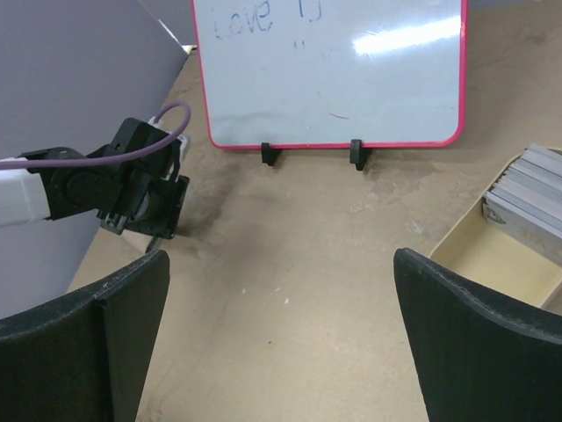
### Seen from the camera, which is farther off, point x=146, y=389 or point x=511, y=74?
point x=146, y=389

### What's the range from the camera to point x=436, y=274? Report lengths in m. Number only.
0.111

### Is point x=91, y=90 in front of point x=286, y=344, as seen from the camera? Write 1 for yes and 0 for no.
0

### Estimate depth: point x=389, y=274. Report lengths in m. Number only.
0.434

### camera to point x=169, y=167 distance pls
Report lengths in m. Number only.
0.478

